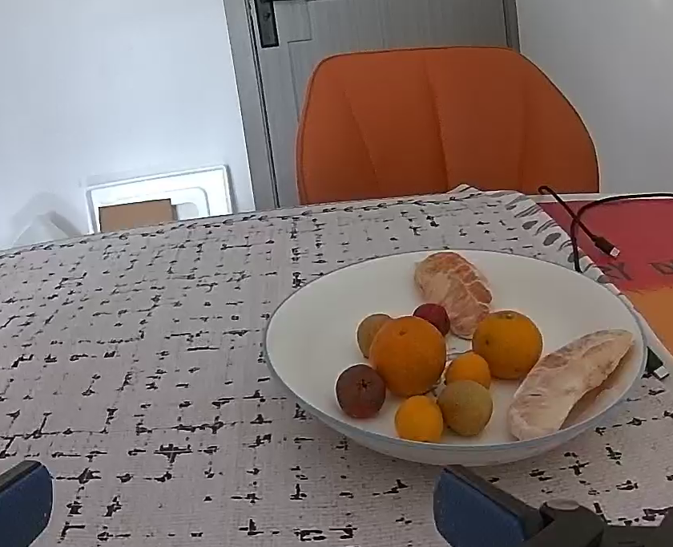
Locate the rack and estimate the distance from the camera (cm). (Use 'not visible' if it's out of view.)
not visible
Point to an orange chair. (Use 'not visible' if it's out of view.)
(443,131)
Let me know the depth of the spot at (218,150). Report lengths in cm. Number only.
181.9
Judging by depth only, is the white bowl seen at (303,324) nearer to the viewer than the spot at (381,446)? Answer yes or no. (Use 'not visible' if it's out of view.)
No
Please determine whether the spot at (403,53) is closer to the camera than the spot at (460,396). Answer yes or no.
No
